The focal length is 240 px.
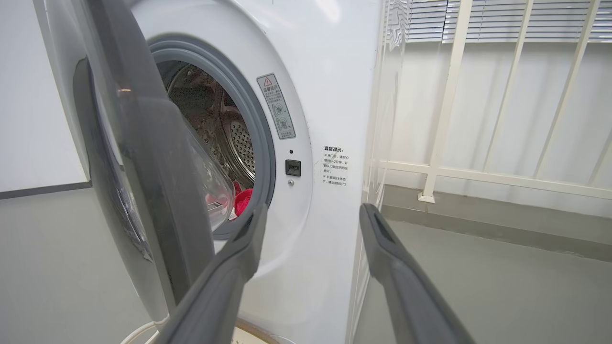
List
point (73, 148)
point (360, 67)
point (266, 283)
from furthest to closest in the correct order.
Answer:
1. point (73, 148)
2. point (266, 283)
3. point (360, 67)

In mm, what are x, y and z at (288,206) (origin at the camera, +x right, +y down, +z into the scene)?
(-25, 23, 356)

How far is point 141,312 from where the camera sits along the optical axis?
0.658 metres

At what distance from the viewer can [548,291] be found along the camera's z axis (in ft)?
2.359

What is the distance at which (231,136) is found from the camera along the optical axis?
82.3 centimetres

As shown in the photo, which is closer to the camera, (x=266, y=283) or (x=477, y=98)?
(x=266, y=283)

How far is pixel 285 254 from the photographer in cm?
37.4

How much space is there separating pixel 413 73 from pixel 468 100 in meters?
0.284

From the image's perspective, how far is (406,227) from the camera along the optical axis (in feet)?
3.562

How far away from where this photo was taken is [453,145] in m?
1.167

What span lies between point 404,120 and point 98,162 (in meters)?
1.247

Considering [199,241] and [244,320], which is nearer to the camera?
[199,241]

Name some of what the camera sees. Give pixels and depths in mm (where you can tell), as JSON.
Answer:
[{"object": "white cable", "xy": [139, 332]}, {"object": "white washing machine", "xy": [330, 96], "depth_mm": 256}, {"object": "white railing", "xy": [450, 96], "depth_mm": 1033}]

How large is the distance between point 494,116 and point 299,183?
1.193 meters

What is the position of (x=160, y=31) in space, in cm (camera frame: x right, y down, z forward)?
(-21.1, -23.5, 33.5)

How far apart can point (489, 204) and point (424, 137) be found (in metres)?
0.461

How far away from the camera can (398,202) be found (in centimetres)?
116.8

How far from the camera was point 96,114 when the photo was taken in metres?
0.405
